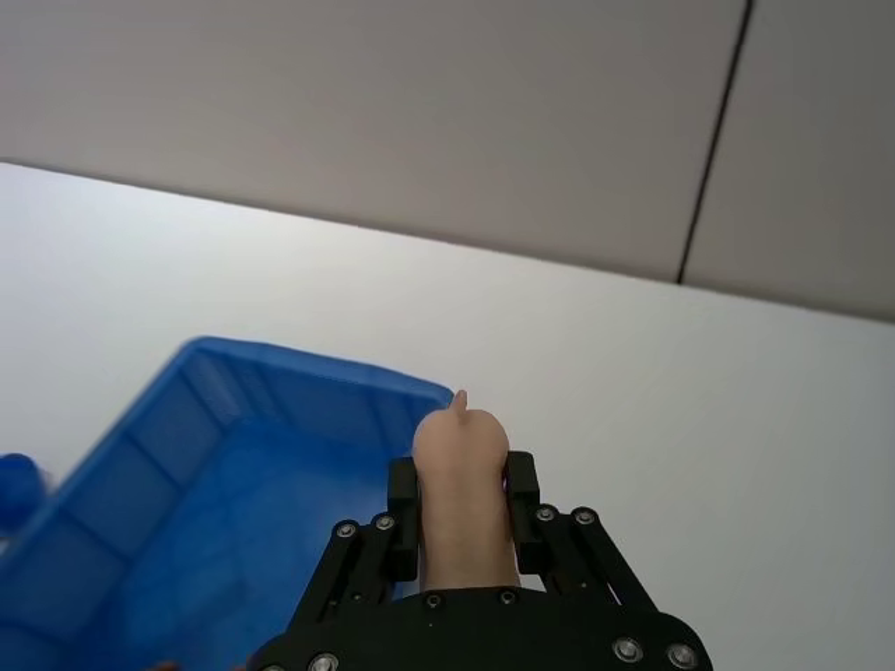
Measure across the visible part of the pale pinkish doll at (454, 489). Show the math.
Real span ≈ 2.4 cm
Edges: (421, 492), (503, 487)
Span in pixels = √((503 − 421)² + (492 − 487)²) = 82 px
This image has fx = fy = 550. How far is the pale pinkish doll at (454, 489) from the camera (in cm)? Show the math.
Depth = focal length × real span ÷ span in pixels = 550 × 2.4 ÷ 82 = 16.1 cm
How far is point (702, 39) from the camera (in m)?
0.315
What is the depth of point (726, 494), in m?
0.310
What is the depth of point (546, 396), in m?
0.369
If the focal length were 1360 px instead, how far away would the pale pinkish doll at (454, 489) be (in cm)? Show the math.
Depth = focal length × real span ÷ span in pixels = 1360 × 2.4 ÷ 82 = 39.8 cm
